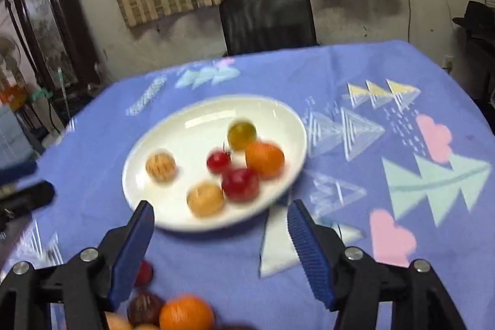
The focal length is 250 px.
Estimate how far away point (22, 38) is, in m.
1.412
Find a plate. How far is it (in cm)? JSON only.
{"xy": [194, 130], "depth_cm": 42.1}
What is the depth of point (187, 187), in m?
0.326
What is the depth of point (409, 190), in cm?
22.3
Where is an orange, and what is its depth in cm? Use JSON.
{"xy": [185, 317], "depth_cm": 16.0}
